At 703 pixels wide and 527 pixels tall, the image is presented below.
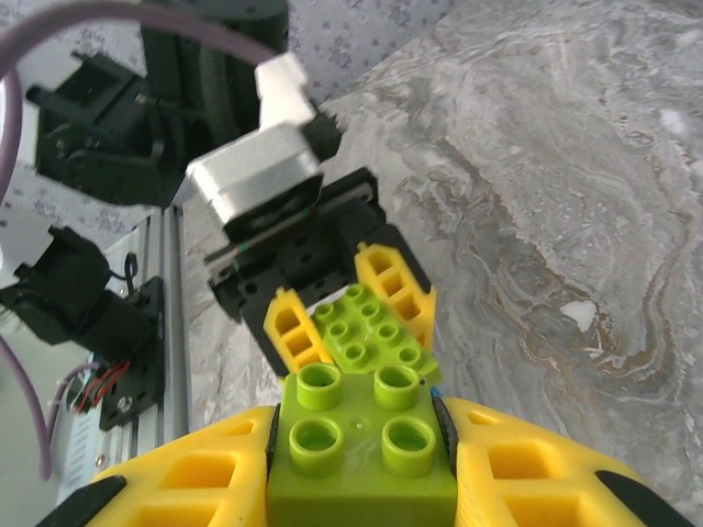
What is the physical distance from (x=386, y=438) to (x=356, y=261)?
5.09 inches

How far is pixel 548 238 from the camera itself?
0.306 m

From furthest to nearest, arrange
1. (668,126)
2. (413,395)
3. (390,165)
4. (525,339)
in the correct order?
1. (390,165)
2. (668,126)
3. (525,339)
4. (413,395)

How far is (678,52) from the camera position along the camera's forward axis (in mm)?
362

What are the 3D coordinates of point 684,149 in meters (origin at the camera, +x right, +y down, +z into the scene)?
(0.233, -0.080, 0.298)

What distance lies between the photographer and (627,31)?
16.20 inches

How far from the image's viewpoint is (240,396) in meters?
0.355

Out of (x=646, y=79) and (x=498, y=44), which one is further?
(x=498, y=44)

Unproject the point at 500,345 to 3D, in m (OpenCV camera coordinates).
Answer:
(0.094, 0.052, 0.273)

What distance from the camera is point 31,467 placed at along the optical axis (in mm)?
432

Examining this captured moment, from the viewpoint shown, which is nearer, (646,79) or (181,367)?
(646,79)

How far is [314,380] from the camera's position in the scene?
9.0cm

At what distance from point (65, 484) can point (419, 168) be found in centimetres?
45.0

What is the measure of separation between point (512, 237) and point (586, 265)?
0.058 metres

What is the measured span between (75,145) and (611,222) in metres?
0.336

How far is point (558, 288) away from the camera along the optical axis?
278 millimetres

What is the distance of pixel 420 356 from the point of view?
16.6 cm

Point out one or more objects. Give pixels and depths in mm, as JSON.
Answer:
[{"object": "square yellow-green brick", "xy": [363, 440], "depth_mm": 77}]
